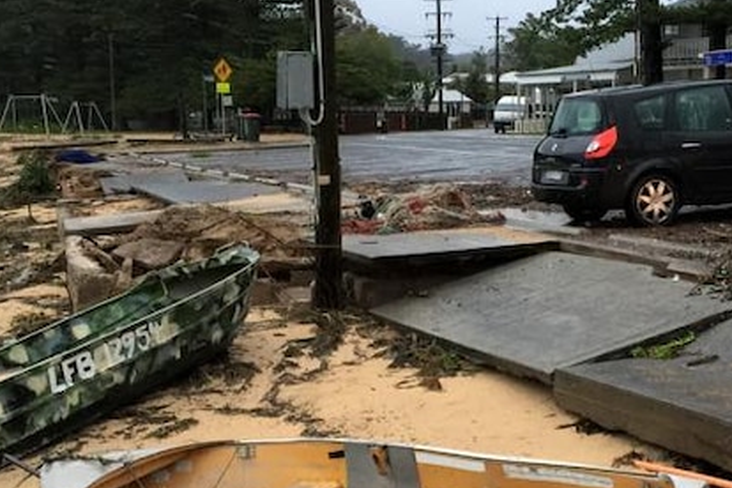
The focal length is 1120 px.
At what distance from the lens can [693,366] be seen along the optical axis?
6.71 m

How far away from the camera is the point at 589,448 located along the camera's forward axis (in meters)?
6.43

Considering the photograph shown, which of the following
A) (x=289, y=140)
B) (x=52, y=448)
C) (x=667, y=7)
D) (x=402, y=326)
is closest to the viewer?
(x=52, y=448)

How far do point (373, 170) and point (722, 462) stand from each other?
20.4 metres

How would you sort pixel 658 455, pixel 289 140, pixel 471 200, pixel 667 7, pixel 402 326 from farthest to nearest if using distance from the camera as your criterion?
pixel 289 140, pixel 667 7, pixel 471 200, pixel 402 326, pixel 658 455

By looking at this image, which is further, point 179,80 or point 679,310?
point 179,80

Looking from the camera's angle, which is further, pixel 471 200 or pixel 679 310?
pixel 471 200

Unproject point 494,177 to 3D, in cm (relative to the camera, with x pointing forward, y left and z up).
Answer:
(2229, -257, 132)

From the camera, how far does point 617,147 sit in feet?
40.9

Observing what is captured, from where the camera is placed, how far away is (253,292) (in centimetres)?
1161

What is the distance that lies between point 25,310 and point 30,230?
7.13 m

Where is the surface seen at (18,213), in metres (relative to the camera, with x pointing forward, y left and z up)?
(22.68, 6.89, 0.60)

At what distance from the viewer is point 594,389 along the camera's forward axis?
263 inches

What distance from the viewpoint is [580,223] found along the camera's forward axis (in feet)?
42.5

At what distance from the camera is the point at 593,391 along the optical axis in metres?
6.70

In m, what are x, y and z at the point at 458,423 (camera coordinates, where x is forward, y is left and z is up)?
(7.30, -0.61, -1.19)

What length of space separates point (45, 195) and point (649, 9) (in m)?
21.8

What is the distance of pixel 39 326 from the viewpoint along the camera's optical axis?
11.2 m

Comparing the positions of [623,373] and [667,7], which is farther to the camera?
[667,7]

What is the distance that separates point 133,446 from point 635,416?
10.9 ft

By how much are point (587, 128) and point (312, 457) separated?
8.21 m

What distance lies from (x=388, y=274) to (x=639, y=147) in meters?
3.86

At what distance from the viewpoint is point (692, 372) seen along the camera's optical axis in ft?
21.6
